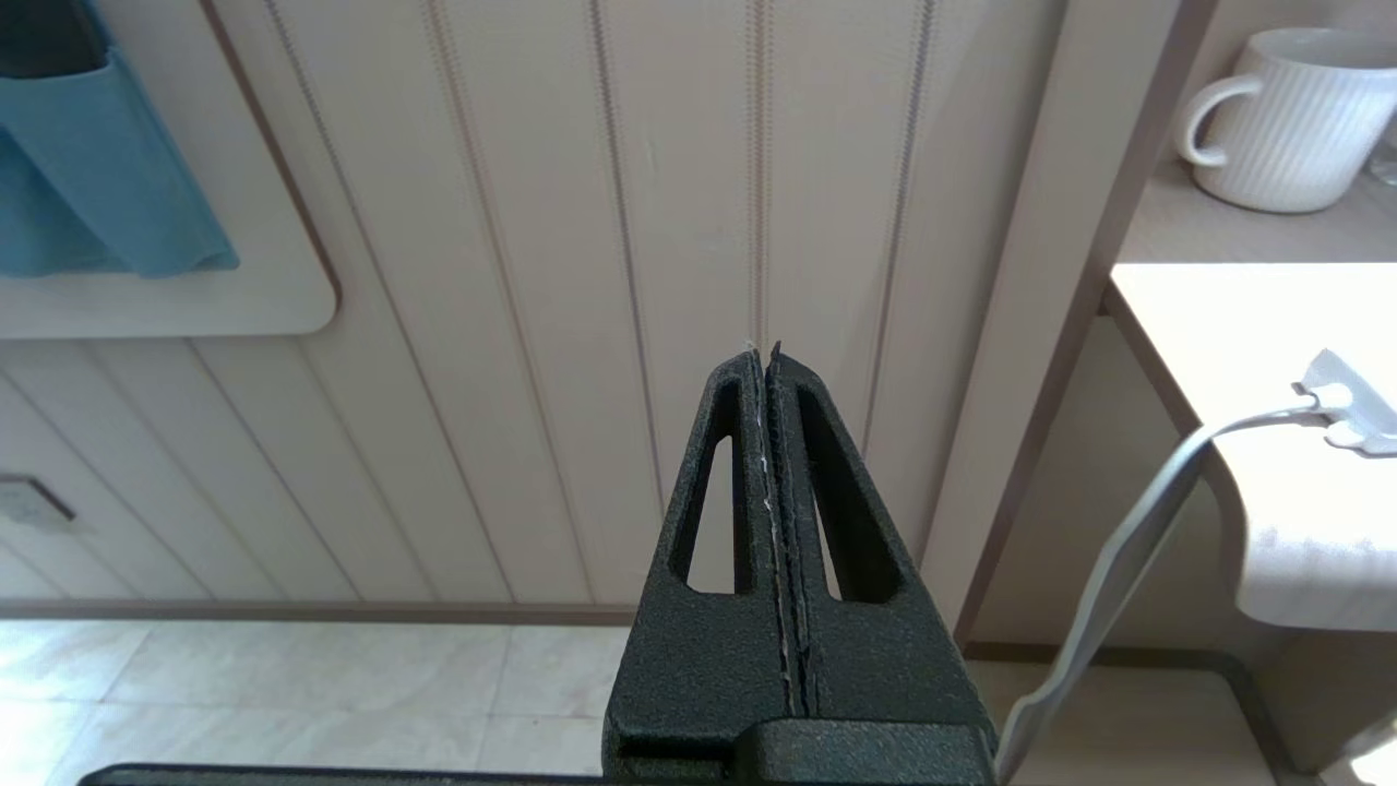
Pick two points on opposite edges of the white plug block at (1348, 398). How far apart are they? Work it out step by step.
Physical span ≈ 4.7 cm
Opposite edges: (1348, 348), (1348, 448)
Apparent span = 448 - 348 = 100 px
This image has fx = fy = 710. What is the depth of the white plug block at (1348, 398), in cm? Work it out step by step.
Distance from the camera = focal length × physical span / apparent span = 710 × 4.7 / 100 = 33.4 cm
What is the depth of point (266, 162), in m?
0.580
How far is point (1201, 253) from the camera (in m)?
0.443
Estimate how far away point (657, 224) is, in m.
0.620
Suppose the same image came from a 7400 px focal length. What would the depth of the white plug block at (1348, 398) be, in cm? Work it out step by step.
Distance from the camera = focal length × physical span / apparent span = 7400 × 4.7 / 100 = 347.8 cm
